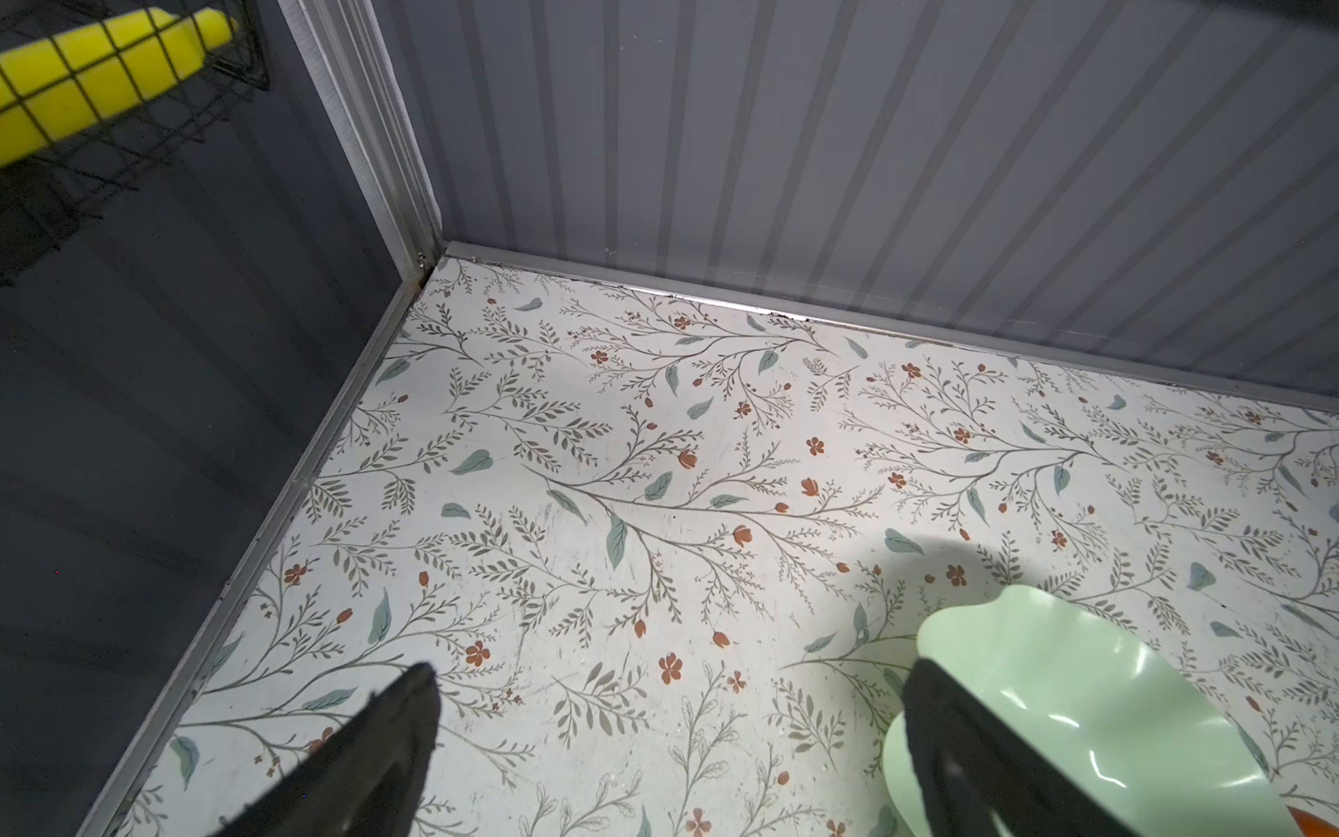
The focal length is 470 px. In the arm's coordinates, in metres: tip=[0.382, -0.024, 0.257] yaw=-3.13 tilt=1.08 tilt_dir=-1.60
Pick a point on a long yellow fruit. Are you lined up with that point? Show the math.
Long yellow fruit: at (114, 94)
Where the gripper would land if lowered straight down: (631, 746)
Error right in the image: about -0.144 m
Error up in the image: about 0.119 m
Image right, in the arm's axes = (cos(yaw), sin(yaw)) = (cos(-3.13), sin(-3.13)) = (-1.000, -0.012)
Image up, in the arm's axes = (-sin(yaw), cos(yaw)) = (0.012, -1.000)
Move = error right * image right + error up * image up = -0.144 * (-1.000, -0.012) + 0.119 * (0.012, -1.000) = (0.145, -0.117) m
New position = tip + move = (0.382, -0.024) + (0.145, -0.117) = (0.527, -0.141) m
Length of the move = sqrt(0.145^2 + (-0.117)^2) = 0.186 m
Lined up (within 0.02 m)? 0.186 >= 0.02, so no
